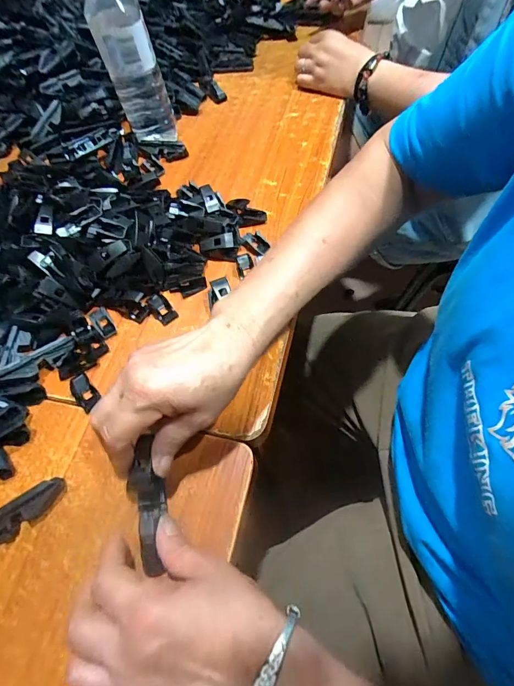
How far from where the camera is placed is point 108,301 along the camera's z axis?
1.330 ft

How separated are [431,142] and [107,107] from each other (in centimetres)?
52.7

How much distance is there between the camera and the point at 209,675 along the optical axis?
8.36 inches

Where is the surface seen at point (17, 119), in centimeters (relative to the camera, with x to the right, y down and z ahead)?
(-37.4, -35.2, 58.9)

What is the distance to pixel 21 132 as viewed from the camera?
1.953 ft

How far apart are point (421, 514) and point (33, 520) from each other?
1.076ft

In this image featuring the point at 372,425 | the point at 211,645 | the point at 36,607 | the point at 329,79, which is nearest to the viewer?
the point at 211,645

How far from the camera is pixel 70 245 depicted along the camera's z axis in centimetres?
40.4

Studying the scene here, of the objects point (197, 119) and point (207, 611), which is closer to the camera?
point (207, 611)

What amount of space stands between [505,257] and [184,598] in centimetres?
27.7

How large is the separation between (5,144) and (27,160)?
71mm

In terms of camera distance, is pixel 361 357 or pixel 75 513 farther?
pixel 361 357

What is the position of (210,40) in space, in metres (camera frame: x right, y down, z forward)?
(-0.084, -0.551, 0.663)

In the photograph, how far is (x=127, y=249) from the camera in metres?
0.40

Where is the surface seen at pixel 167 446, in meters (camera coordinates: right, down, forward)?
(-0.067, 0.077, 0.288)

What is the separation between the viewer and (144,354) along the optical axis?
0.27m

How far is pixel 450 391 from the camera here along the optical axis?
0.27 m

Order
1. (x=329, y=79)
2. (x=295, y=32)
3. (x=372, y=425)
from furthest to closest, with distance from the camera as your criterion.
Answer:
(x=295, y=32)
(x=329, y=79)
(x=372, y=425)

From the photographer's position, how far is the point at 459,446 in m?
0.25

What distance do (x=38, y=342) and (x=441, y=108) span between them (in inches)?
16.63

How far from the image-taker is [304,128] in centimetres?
54.0

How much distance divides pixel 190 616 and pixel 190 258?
322 mm

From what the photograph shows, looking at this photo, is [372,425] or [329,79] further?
[329,79]
